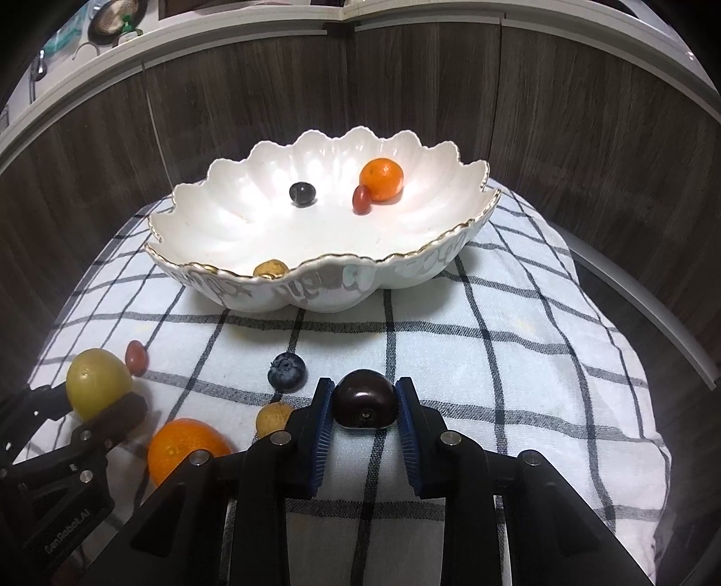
Query: Which is farther away in this picture, the dark berry at (x=302, y=194) or the scalloped white bowl at (x=316, y=289)?
Result: The dark berry
Query: Am I right that the checked cloth at (x=518, y=352) is closer to the camera than the dark cherry at (x=364, y=404), or not?
Result: No
Query: In this picture, how far from the camera is the red oval fruit at (x=362, y=199) (centimetres)?
Result: 24.6 centimeters
Query: Not the pixel distance, the real one: how far is the checked cloth at (x=518, y=352) from the dark cherry at (x=364, y=404) (centimetres)?
Result: 10.4 centimeters
